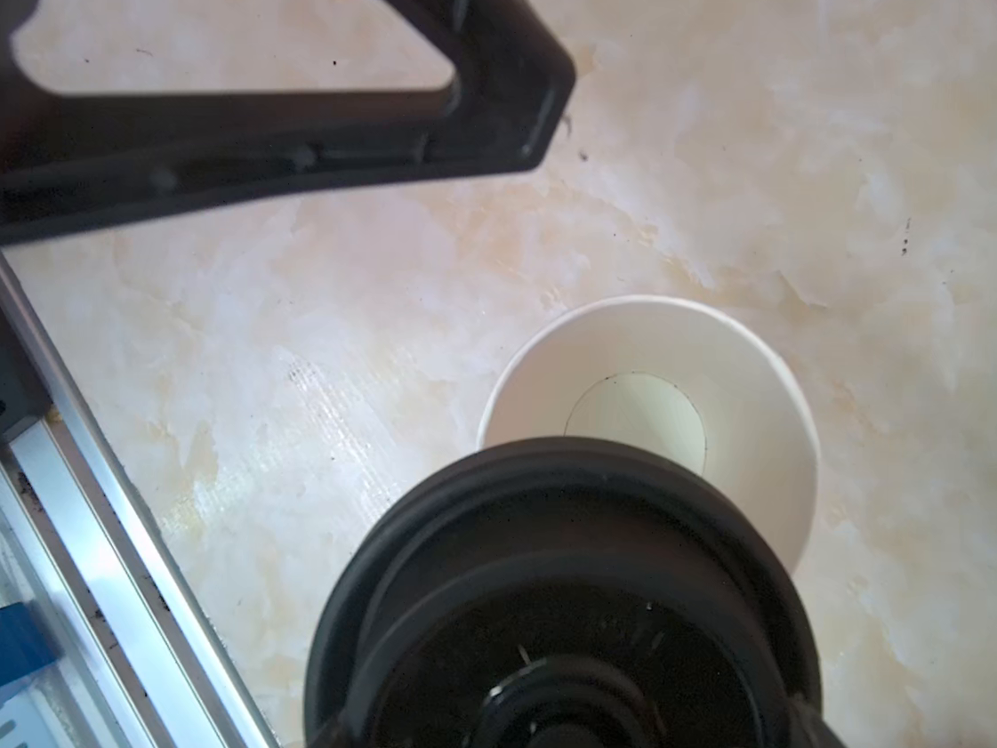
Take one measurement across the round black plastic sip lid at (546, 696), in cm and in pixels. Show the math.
Real size: about 8.5 cm
Opposite edges: (307, 699), (818, 693)
Size in pixels = sqrt((818 - 307)^2 + (699 - 693)^2) = 511 px
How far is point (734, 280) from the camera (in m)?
0.259
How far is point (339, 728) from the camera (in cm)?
9.0
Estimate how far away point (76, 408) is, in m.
0.286
